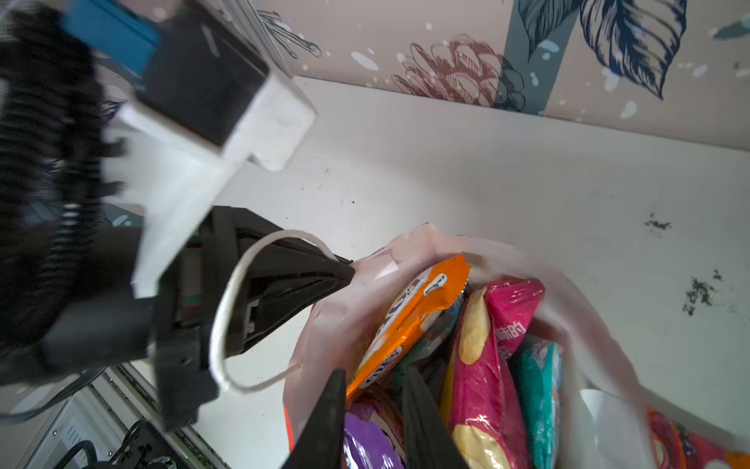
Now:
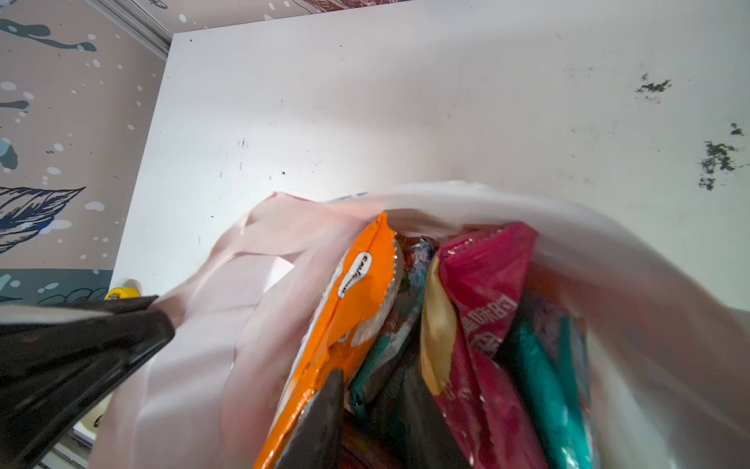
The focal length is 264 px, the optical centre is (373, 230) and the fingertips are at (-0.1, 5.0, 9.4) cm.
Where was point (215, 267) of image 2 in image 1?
[375, 254]
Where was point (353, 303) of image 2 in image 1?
[432, 300]
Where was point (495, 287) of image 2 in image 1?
[515, 316]
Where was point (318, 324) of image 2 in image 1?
[406, 306]
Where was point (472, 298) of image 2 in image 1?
[500, 319]
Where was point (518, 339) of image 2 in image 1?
[520, 360]
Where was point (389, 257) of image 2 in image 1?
[461, 280]
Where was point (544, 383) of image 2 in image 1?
[533, 384]
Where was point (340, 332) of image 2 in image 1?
[422, 314]
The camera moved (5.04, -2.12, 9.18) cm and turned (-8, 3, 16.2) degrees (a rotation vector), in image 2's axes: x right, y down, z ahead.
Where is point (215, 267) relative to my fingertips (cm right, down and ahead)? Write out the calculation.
Match in image 1: (375, 254)
Lens distortion: small
Corrected for the turn = (375, 254) rotated by (8, -3, -16.2) degrees = (363, 218)
Disparity in x = 363 − 215 = 148 px
Pixels from centre = 363 − 373 = -10 px
Depth = (focal length × move right − pixels from centre × move ahead) / disparity = (264 × 5.04 − (-10) × 9.18) / 148 = (1330.56 − (-91.8)) / 148 = 1422.36 / 148 = 9.6 cm
Right of the camera = (x − centre x) × depth / focal length = (215 − 373) × 9.6 / 264 = -5.7 cm
Down from the camera = (y − centre y) × depth / focal length = (267 − 230) × 9.6 / 264 = 1.3 cm
Offset = (right, down, depth) − fingertips = (-5.7, 1.3, 9.6) − (-0.1, 5.0, 9.4) = (-5.6, -3.7, 0.2) cm
Is that point where the fingertips would close? no
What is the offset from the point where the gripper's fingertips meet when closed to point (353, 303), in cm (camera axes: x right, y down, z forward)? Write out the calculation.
Match in image 1: (432, 300)
Lens distortion: small
Corrected for the turn = (432, 300) rotated by (8, -3, -16.2) degrees = (428, 245)
Disparity in x = 428 − 353 = 75 px
Pixels from centre = 428 − 373 = 55 px
Depth = (focal length × move right − pixels from centre × move ahead) / disparity = (264 × 5.04 − 55 × 9.18) / 75 = (1330.56 − 504.9) / 75 = 825.66 / 75 = 11.0 cm
Right of the camera ≈ -0.9 cm
Down from the camera ≈ 2.8 cm
Offset = (right, down, depth) − fingertips = (-0.9, 2.8, 11.0) − (-0.1, 5.0, 9.4) = (-0.8, -2.2, 1.6) cm
Is that point where the fingertips would close? no
